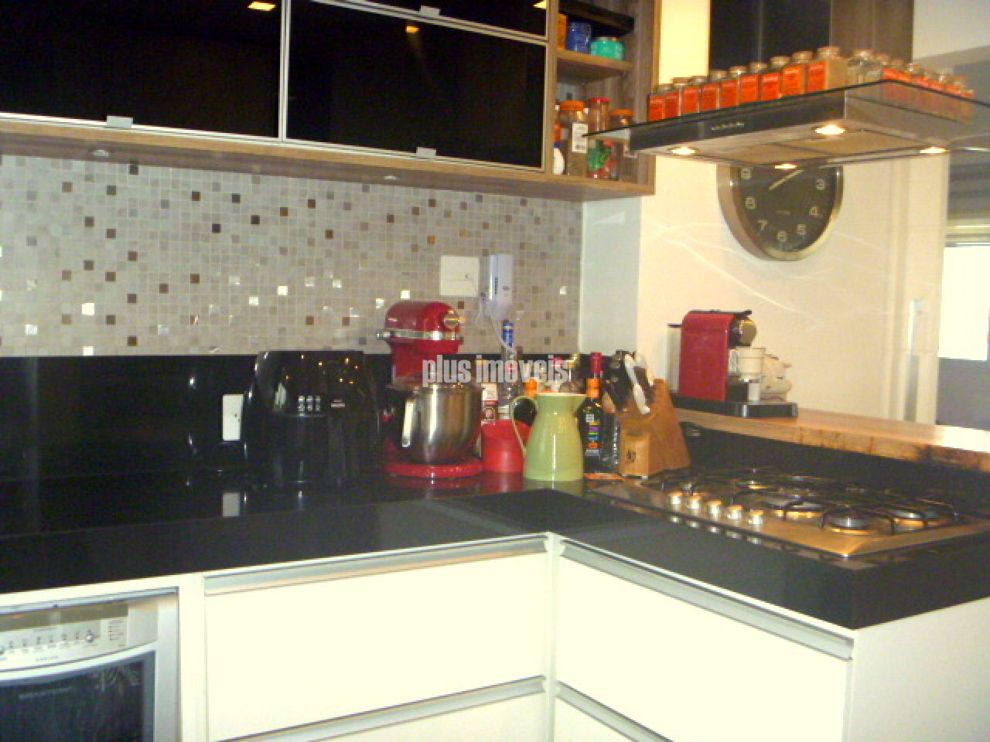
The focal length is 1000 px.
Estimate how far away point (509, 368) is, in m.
2.685
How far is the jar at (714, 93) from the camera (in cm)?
200.5
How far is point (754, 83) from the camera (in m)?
1.889
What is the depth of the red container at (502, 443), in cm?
253.8
